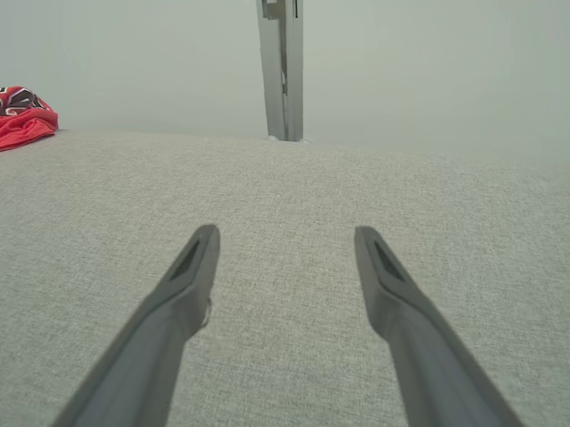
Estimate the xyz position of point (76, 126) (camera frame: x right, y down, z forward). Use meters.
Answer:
(-0.521, -0.218, 0.823)

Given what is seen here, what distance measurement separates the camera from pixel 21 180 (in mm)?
347

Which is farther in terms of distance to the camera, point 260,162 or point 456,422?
point 260,162

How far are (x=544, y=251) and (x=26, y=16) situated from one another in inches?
37.95

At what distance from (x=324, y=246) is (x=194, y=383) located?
0.401 ft

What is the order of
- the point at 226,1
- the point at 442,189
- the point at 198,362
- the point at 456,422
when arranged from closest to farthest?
the point at 456,422 < the point at 198,362 < the point at 442,189 < the point at 226,1

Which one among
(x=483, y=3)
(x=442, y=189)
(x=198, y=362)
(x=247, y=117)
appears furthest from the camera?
(x=247, y=117)

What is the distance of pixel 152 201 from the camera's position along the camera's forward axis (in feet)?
0.989

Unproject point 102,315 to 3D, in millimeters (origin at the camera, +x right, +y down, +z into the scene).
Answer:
(-114, 64, 209)

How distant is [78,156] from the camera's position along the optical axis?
15.46 inches

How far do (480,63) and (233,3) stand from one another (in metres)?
0.440

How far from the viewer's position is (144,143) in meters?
0.430

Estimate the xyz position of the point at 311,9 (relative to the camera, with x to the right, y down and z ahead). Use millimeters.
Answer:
(46, -352, 577)

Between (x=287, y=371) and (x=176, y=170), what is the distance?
242mm

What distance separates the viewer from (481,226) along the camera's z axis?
0.870 ft

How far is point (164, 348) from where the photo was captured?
69 mm

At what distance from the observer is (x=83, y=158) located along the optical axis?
388mm

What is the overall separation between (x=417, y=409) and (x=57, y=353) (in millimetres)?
206

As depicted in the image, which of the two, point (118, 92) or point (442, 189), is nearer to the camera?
point (442, 189)

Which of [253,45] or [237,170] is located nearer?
[237,170]

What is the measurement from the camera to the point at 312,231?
262 millimetres

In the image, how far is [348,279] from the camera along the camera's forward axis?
0.224 meters
